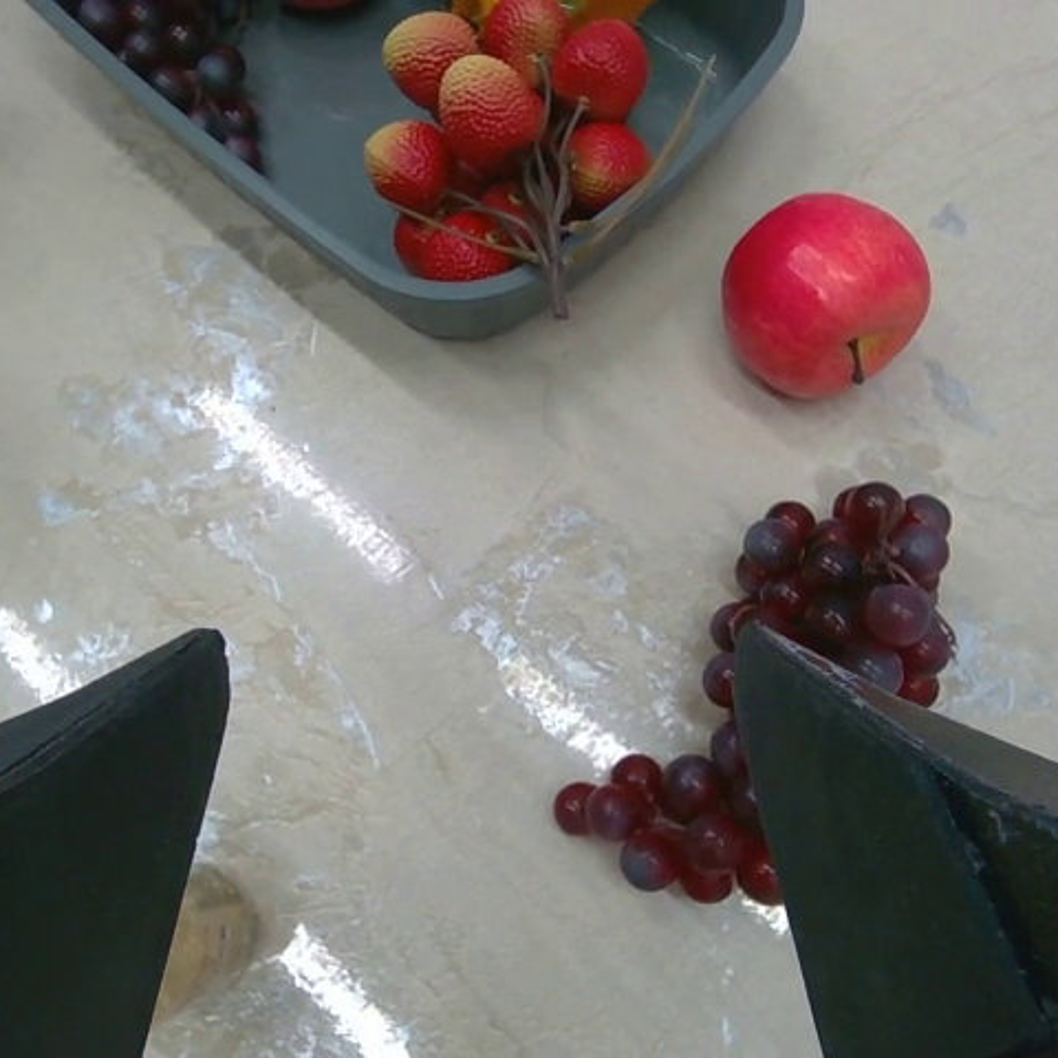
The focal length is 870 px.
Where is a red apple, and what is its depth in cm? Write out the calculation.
Position in the image: (829, 274)
Edge pixels: (754, 226), (889, 362)
Size in pixels = sqrt((889 - 754)^2 + (362 - 226)^2) = 192 px
Real size ≈ 7.8 cm
Distance = focal length * real size / size in pixels = 870 * 7.8 / 192 = 35.3 cm
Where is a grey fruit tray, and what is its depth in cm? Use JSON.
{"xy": [325, 93], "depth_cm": 44.8}
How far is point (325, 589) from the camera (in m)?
0.366
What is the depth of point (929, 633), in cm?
29.0
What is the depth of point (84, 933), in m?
0.096
